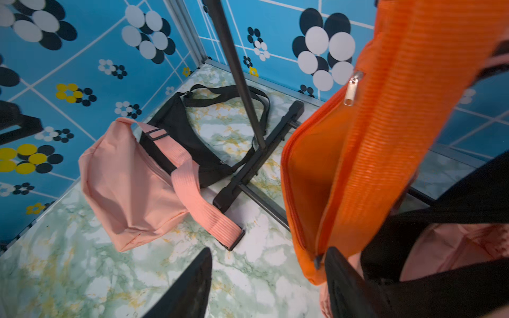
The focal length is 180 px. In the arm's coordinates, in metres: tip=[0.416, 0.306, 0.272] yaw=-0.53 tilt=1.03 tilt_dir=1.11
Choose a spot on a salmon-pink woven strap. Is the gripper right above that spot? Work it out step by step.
Salmon-pink woven strap: at (221, 228)
Going straight down, the gripper lands at: (280, 269)
Gap right in the picture ≈ -0.098 m
Gap up in the picture ≈ 0.056 m
Picture right, in the arm's axes = (cos(yaw), sin(yaw)) = (cos(-0.53), sin(-0.53)) = (0.863, -0.506)
Picture up, in the arm's axes = (-sin(yaw), cos(yaw)) = (0.506, 0.863)
Move = gap right · picture right + gap up · picture up = -0.098 · (0.863, -0.506) + 0.056 · (0.506, 0.863) = (-0.056, 0.098) m
Goal = tip + move = (0.416, 0.306) + (-0.056, 0.098) = (0.360, 0.404) m
Distance to move = √((-0.056)² + 0.098²) = 0.113 m
Lined up (within 0.02 m)? 0.113 ≥ 0.02, so no
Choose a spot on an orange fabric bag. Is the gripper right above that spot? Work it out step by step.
Orange fabric bag: at (354, 154)
Going straight down, the gripper lands at: (280, 269)
Gap right in the picture ≈ 0.047 m
Gap up in the picture ≈ 0.041 m
Picture right, in the arm's axes = (cos(yaw), sin(yaw)) = (cos(-0.53), sin(-0.53)) = (0.863, -0.506)
Picture up, in the arm's axes = (-sin(yaw), cos(yaw)) = (0.506, 0.863)
Move = gap right · picture right + gap up · picture up = 0.047 · (0.863, -0.506) + 0.041 · (0.506, 0.863) = (0.061, 0.012) m
Goal = tip + move = (0.416, 0.306) + (0.061, 0.012) = (0.477, 0.318) m
Distance to move = √(0.061² + 0.012²) = 0.062 m
Lined up (within 0.02 m)? 0.062 ≥ 0.02, so no
